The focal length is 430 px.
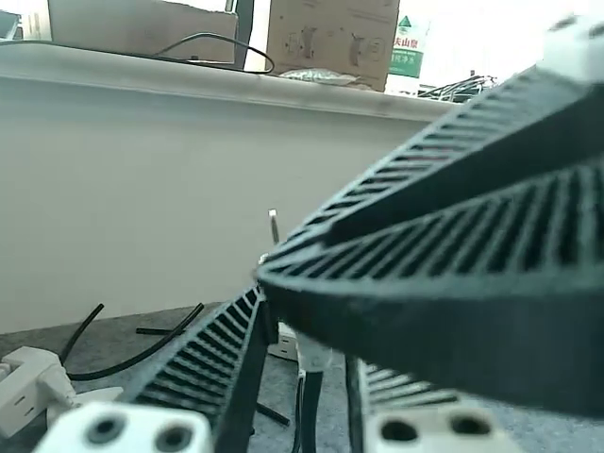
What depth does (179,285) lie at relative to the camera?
49.3cm

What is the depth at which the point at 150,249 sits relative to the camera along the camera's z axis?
466mm

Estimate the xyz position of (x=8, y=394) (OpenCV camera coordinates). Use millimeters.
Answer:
(-184, 106, 267)

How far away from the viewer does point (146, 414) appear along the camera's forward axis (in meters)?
0.073

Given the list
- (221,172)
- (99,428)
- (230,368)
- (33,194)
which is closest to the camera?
(99,428)

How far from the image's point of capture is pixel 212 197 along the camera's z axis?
1.604 feet

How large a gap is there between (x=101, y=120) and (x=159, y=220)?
115 mm

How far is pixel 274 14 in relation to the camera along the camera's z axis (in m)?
0.509

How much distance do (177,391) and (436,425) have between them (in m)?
0.048

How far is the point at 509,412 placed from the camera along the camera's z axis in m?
0.358

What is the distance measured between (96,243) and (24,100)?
0.145 meters

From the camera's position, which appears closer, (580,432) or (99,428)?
(99,428)

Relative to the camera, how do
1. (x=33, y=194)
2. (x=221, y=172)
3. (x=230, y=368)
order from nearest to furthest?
(x=230, y=368)
(x=33, y=194)
(x=221, y=172)

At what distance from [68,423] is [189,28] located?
0.493 metres

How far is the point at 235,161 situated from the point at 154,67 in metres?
0.132

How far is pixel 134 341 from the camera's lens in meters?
0.422

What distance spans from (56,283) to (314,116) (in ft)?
1.112

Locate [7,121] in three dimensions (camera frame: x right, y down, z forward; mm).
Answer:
(-257, -92, 372)

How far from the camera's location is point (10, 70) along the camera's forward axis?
0.351 m

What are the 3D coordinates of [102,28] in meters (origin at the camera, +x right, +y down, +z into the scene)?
(-0.204, -0.202, 0.437)

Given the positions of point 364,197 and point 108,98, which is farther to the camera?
point 108,98

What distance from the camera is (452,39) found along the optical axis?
136.4 centimetres

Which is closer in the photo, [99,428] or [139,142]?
[99,428]
